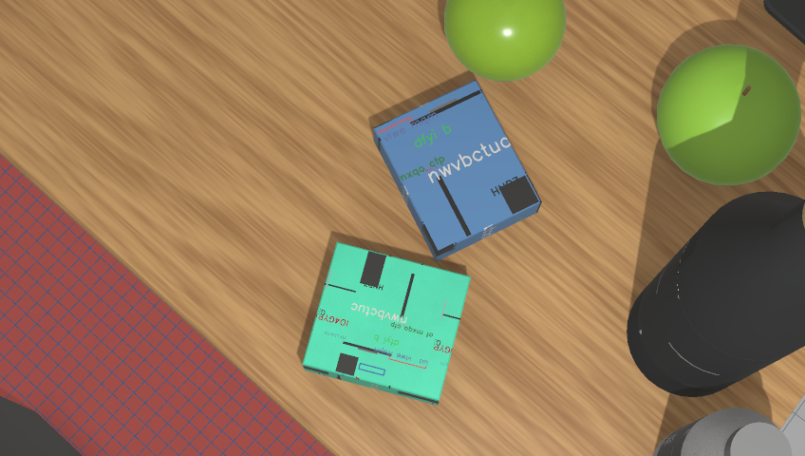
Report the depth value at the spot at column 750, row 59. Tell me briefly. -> 797 mm or so.
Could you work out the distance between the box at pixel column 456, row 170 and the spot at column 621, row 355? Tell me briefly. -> About 149 mm, straight-line.
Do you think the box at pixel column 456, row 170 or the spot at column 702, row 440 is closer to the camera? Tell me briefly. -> Going with the spot at column 702, row 440.
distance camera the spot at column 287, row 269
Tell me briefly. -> 838 mm.
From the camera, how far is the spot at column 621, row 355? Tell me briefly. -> 827 mm from the camera.
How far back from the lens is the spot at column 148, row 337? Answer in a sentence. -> I'd estimate 1736 mm.
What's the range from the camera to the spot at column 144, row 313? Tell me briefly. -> Depth: 1743 mm.
